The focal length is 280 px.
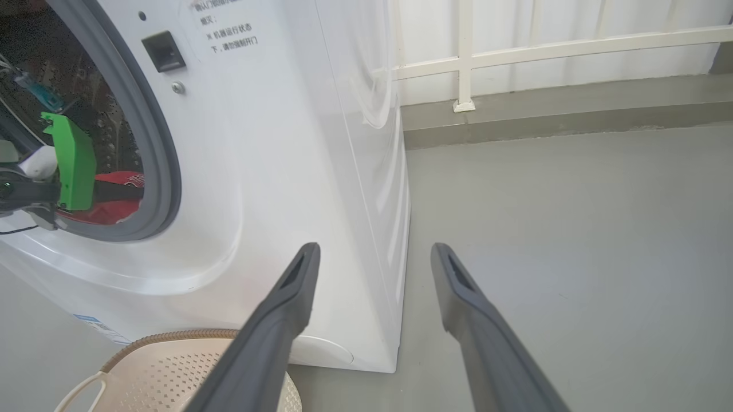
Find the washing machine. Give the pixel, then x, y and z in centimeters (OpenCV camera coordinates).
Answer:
(275,172), at (-6.5, -2.4, 20.0)

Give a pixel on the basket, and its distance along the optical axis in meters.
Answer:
(172, 337), 0.382 meters

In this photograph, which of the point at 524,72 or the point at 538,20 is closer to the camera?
the point at 538,20

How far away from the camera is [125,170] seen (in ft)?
0.94

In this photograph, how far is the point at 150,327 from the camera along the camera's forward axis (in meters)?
0.42

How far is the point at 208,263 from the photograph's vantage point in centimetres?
31.2

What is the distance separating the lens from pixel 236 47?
0.15 meters

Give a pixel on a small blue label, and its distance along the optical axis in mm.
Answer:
[91,323], 483 mm

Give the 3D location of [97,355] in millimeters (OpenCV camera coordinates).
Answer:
(-561, 311, 552)

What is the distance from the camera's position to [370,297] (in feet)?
0.93

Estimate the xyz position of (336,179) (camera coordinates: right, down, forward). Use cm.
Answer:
(-2.1, -1.9, 20.1)

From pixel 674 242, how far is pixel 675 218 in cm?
8.0

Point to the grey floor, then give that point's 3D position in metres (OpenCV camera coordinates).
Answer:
(572, 228), at (0.431, 0.047, 0.576)

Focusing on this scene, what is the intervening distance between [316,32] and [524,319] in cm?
49.3

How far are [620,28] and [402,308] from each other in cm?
97.9

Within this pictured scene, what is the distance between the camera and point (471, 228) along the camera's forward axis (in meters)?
0.63

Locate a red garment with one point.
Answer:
(111, 212)

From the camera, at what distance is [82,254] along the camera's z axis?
362 millimetres

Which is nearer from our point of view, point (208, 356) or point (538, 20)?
point (208, 356)

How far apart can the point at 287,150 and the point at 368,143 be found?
11.6 cm

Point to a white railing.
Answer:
(464, 56)

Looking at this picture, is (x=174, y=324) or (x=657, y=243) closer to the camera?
(x=174, y=324)

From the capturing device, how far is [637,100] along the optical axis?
31.12 inches
